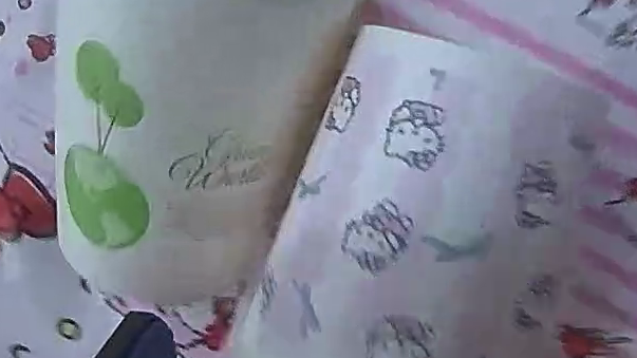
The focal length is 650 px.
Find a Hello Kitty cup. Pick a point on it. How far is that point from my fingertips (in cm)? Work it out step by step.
Where the fingertips would meet: pixel (410, 315), depth ≈ 13.1 cm
Hello Kitty cup: pixel (399, 318), depth ≈ 10.5 cm
Ahead = object depth - fingertip depth = 10.5 - 13.1 = -2.6 cm
Right of the fingertips ≈ -0.2 cm
Down from the fingertips ≈ -0.6 cm
Total distance = sqrt(ahead^2 + right^2 + down^2) = sqrt((-2.6)^2 + (-0.2)^2 + (-0.6)^2) = 2.7 cm
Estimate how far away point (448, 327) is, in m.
0.105
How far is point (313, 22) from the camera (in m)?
0.119
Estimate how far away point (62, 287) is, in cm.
19.9
